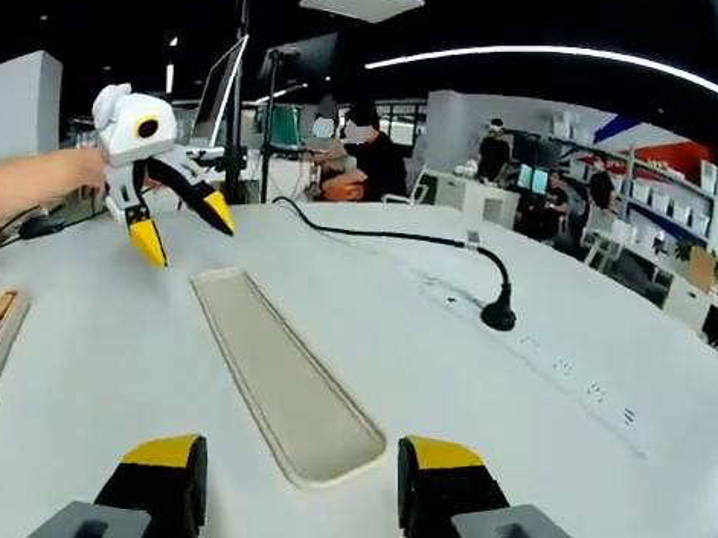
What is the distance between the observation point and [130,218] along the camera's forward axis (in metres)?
0.235

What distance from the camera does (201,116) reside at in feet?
2.194

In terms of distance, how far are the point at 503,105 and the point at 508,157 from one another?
1.241 meters

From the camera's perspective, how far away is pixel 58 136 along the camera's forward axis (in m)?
3.132

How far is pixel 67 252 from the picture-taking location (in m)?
0.305

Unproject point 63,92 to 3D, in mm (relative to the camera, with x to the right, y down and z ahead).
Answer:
(-4612, -3168, 2944)

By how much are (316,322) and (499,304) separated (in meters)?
0.177

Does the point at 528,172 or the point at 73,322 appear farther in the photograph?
the point at 528,172

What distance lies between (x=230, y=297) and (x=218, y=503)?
0.637 ft

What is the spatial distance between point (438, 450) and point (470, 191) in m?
3.482

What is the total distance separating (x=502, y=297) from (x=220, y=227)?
0.287 m

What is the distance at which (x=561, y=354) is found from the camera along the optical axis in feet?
0.866

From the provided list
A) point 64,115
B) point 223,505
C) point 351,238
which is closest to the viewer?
point 223,505

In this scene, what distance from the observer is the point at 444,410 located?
182 millimetres

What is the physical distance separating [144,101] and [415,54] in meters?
4.918

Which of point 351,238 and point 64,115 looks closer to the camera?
point 351,238

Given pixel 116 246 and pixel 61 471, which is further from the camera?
pixel 116 246

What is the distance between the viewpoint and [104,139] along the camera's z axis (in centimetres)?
22.2

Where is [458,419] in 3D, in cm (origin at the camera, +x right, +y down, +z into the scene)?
(6.4, 9.0, 17.5)

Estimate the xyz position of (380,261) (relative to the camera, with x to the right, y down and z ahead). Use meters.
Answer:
(0.028, -0.010, 0.417)

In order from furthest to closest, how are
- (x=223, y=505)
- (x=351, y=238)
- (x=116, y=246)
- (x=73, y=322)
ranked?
(x=351, y=238) > (x=116, y=246) > (x=73, y=322) > (x=223, y=505)

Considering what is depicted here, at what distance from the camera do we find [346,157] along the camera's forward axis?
97.58 inches

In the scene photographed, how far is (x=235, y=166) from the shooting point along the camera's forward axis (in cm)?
71.7
